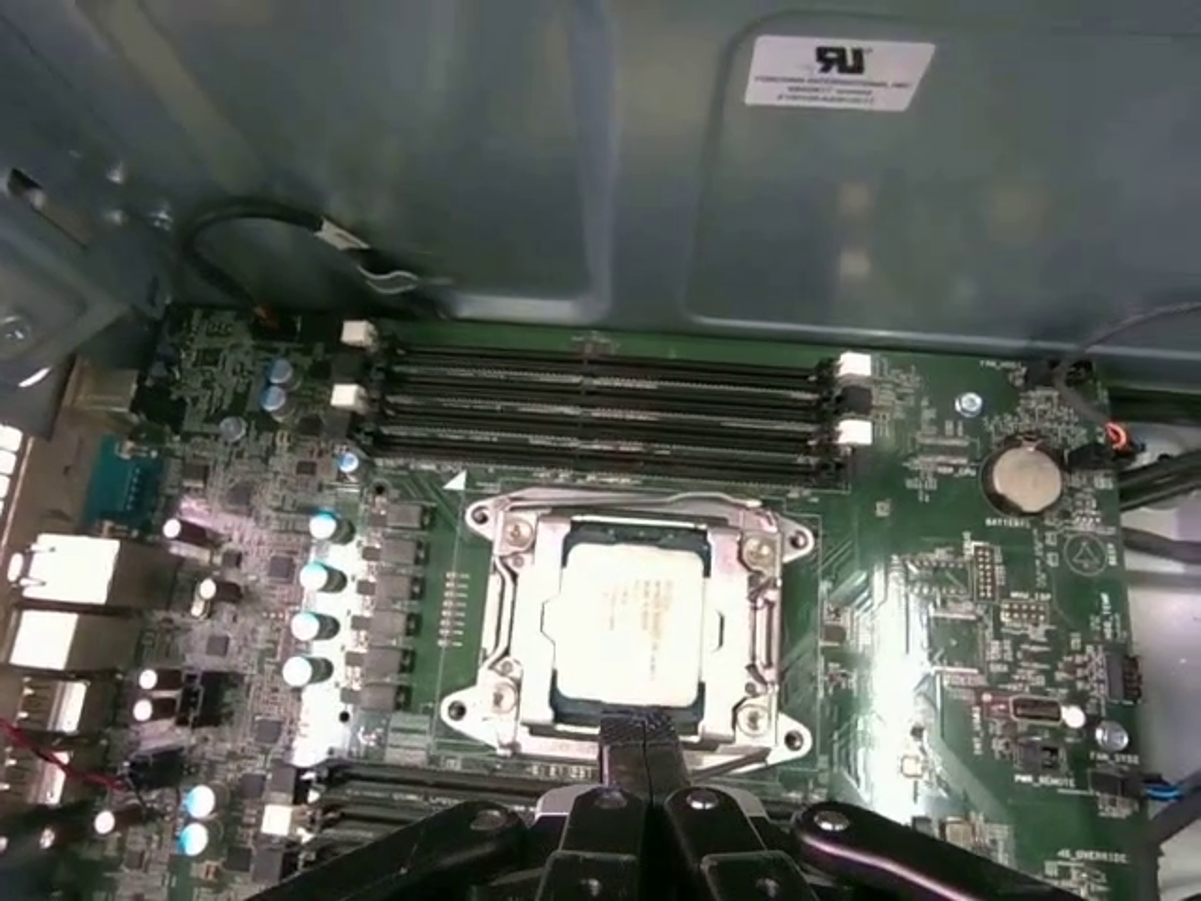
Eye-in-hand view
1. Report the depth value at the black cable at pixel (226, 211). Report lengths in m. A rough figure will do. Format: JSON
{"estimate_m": 0.18}
